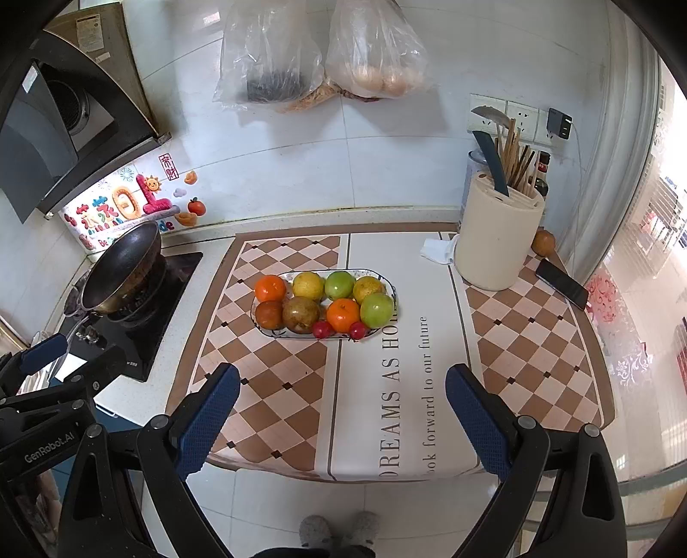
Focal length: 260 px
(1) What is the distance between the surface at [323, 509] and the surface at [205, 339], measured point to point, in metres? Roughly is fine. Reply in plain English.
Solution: Straight-line distance, the surface at [323, 509] to the surface at [205, 339]: 0.89 m.
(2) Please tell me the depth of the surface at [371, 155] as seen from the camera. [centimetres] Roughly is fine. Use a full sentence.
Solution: From the lens, the surface at [371, 155] is about 53 cm away.
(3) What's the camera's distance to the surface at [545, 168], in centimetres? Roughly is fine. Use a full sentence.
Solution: The surface at [545, 168] has a depth from the camera of 40 cm.
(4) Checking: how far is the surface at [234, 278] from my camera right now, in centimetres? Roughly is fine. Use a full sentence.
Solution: Along the camera's viewing axis, the surface at [234, 278] is 60 cm out.
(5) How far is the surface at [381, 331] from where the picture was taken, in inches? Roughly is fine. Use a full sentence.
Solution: The surface at [381, 331] lies at roughly 18 in from the camera.
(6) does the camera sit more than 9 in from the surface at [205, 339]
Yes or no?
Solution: yes
